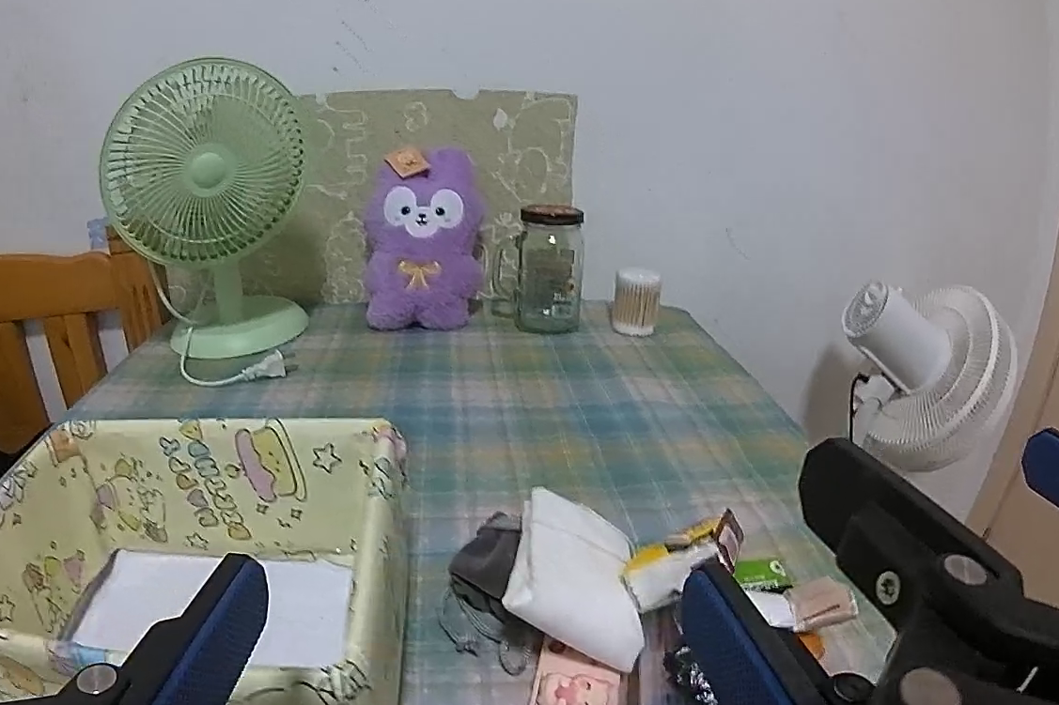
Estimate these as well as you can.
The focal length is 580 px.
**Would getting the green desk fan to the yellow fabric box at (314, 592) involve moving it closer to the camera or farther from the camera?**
closer

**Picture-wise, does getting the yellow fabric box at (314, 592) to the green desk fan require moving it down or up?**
up

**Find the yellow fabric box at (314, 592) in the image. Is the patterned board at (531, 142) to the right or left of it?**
right

